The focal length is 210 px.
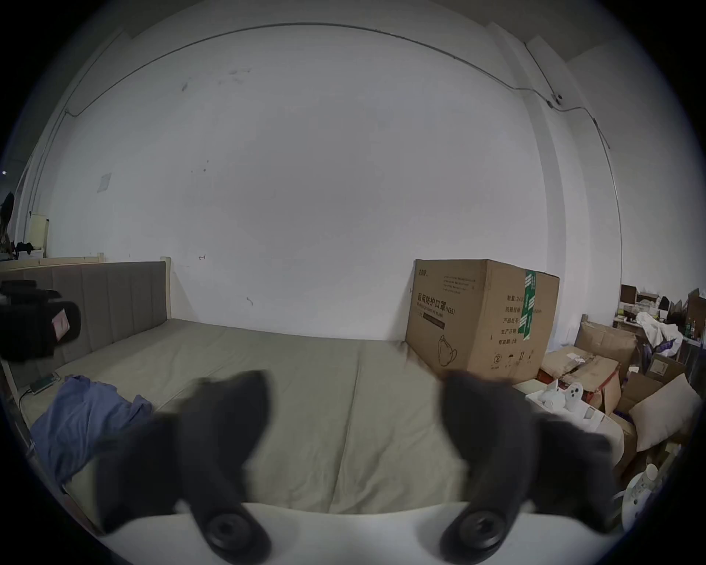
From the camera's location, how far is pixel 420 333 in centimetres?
103.4

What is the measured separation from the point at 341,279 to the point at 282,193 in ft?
1.903

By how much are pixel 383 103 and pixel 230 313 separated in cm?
163.9

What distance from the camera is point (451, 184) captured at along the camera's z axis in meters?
1.144

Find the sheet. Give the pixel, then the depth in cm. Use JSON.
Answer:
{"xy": [325, 382], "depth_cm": 66.8}

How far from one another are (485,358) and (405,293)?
632 mm

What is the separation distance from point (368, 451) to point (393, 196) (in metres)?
1.165

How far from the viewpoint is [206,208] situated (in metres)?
0.986

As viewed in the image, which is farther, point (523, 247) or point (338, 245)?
point (523, 247)

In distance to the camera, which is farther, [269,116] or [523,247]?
[523,247]

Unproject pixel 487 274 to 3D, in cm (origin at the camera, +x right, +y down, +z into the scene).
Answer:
(44.1, -2.6, 59.7)

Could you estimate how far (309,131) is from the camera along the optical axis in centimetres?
101.6

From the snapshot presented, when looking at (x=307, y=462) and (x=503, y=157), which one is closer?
(x=307, y=462)

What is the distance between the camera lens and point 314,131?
3.343ft

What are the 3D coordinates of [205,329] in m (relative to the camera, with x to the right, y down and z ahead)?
(-0.797, 0.254, 0.934)

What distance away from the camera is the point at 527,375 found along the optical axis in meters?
0.668

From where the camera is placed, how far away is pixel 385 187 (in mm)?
1107

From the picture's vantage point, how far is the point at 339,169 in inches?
42.00
